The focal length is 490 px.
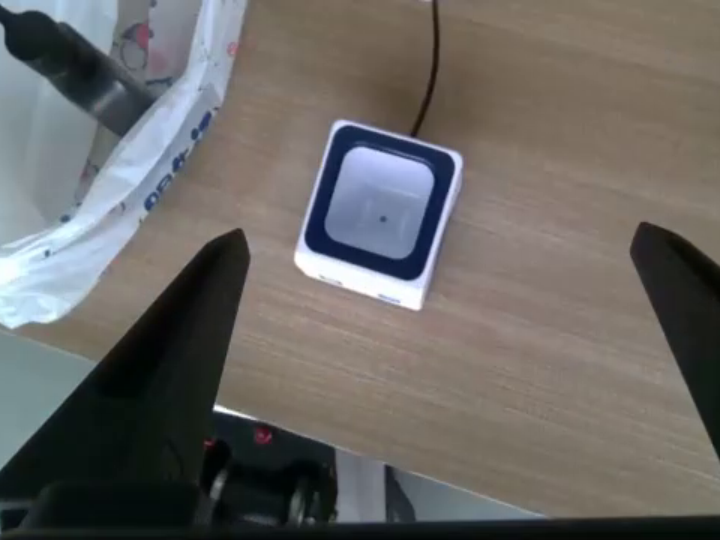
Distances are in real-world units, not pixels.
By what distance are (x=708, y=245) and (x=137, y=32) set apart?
19.27 inches

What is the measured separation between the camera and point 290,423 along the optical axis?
1.247 ft

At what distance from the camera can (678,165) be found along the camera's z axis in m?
0.37

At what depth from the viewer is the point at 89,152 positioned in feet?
1.37

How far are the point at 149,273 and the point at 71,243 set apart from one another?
0.224 ft

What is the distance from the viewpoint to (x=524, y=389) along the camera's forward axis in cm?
36.3

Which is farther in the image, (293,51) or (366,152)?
(293,51)

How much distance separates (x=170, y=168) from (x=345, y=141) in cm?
14.2

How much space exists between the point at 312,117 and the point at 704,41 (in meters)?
0.33

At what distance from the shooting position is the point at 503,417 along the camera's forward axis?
36.2 centimetres

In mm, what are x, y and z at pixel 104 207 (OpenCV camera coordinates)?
(-168, -41, 334)

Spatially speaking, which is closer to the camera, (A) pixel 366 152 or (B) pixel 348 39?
(A) pixel 366 152

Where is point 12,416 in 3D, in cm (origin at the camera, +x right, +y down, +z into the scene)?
(-78.4, 33.2, 116.5)

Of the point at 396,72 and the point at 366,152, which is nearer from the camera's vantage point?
the point at 366,152

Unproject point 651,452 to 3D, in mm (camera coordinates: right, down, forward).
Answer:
(217, 136, 346)

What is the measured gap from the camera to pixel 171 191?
415 mm

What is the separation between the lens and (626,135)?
37.8cm

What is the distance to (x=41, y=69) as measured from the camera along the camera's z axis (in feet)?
1.00

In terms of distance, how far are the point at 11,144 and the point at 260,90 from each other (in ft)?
0.66

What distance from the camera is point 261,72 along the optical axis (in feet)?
1.38

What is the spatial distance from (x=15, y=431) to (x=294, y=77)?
1164 millimetres
